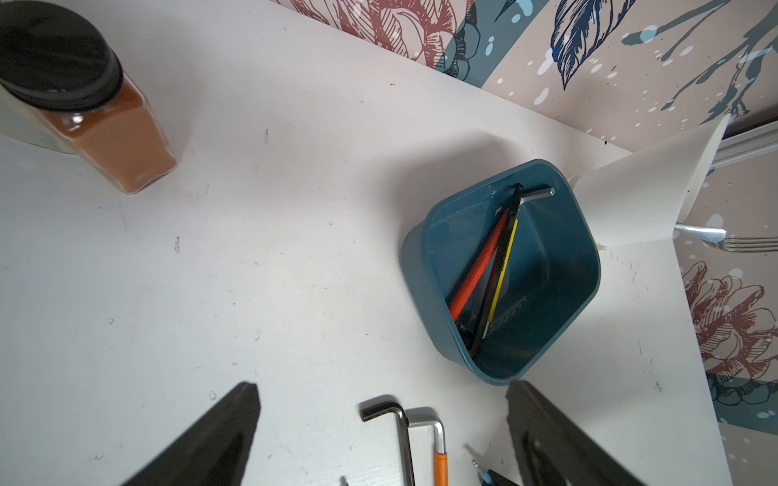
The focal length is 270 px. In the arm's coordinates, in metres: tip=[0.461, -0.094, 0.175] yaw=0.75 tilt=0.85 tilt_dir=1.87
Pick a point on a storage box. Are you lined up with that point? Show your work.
Storage box: pixel (413, 273)
Where the gripper would land, going straight down: (302, 350)
Offset right in the image: about 0.090 m
Offset up in the image: about 0.062 m
Image right, in the arm's axes = (cos(yaw), sin(yaw)) = (cos(0.75), sin(0.75)) = (0.732, 0.682)
Image up, in the arm's axes = (-sin(yaw), cos(yaw)) = (-0.682, 0.732)
Move = offset right * image right + offset up * image up = 0.090 * (0.732, 0.682) + 0.062 * (-0.682, 0.732) = (0.024, 0.107) m
New position = tip + move = (0.461, -0.094) + (0.024, 0.107) = (0.485, 0.013) m
Length of the move = sqrt(0.024^2 + 0.107^2) = 0.110 m
Lined up (within 0.02 m)? 0.110 >= 0.02, so no
